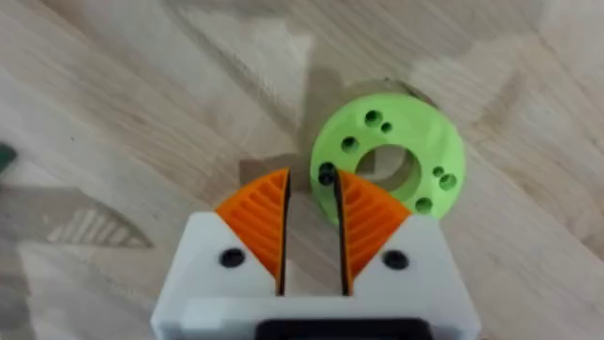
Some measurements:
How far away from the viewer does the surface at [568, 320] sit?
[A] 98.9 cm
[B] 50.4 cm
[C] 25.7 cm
C
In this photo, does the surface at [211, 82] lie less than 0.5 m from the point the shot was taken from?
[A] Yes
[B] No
A
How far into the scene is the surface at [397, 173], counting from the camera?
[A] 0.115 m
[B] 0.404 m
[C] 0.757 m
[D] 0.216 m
D
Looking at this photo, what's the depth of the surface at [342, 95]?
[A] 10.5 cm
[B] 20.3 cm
B
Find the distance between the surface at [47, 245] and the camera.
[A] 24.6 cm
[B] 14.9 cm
A
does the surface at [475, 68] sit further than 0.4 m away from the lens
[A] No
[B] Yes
A
